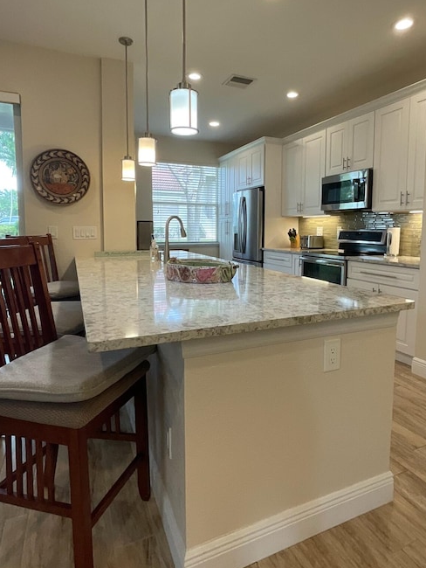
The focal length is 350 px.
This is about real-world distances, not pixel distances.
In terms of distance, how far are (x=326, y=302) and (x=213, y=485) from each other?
2.36 feet

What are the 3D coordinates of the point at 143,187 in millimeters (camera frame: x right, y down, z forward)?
(-1103, -1563, 5590)

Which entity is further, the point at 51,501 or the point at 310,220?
the point at 310,220

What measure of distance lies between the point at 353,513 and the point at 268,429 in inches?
23.4

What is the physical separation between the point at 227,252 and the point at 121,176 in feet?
9.98

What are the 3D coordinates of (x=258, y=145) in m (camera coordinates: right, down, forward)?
(0.66, -1.99, 4.84)

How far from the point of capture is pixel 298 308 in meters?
1.18

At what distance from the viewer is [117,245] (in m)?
3.57

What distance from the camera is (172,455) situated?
1285mm

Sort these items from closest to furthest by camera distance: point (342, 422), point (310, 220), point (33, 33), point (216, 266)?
1. point (342, 422)
2. point (216, 266)
3. point (33, 33)
4. point (310, 220)

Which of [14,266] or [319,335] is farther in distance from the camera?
[14,266]

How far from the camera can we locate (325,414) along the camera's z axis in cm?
133

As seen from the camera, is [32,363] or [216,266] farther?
[216,266]

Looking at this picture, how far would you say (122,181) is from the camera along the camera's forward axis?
3491 mm

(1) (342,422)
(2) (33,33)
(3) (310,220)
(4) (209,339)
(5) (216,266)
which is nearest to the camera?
(4) (209,339)

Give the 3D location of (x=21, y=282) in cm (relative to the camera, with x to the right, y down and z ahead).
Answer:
(-80, -1, 152)

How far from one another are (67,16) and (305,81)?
2311mm

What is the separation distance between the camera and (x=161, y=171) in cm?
595

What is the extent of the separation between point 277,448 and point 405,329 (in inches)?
84.4

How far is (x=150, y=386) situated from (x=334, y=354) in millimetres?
842

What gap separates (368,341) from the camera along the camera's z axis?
52.9 inches

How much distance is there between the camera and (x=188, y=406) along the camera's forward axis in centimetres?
110

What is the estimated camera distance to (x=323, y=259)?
12.4ft
